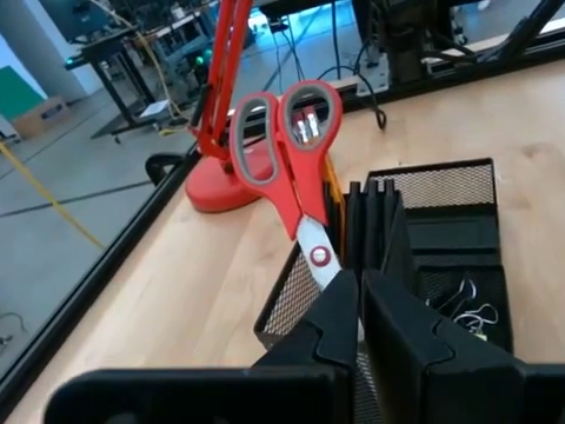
Tell me: the spot at (234, 70) or the spot at (288, 116), which is nearer the camera?
a. the spot at (288, 116) b. the spot at (234, 70)
Answer:
a
Tell me the distance from the viewpoint to the spot at (79, 337).
a. 16.2 centimetres b. 59.8 centimetres c. 25.0 centimetres d. 38.7 centimetres
Answer:
d
How far away from the viewer does the spot at (396, 330) sit?
a. 7.1 centimetres b. 3.4 centimetres
Answer:
a
Figure out whether the spot at (406, 90) or the spot at (186, 290) is nearer the camera.
a. the spot at (186, 290) b. the spot at (406, 90)
Answer:
a
distance from camera to the spot at (498, 225)?
a. 29.3 centimetres b. 62.9 centimetres
Answer:
a
Between the spot at (498, 225) and the spot at (186, 290), what's the distance?
a. 13.8 centimetres b. 29.0 centimetres c. 60.8 centimetres
Answer:
b
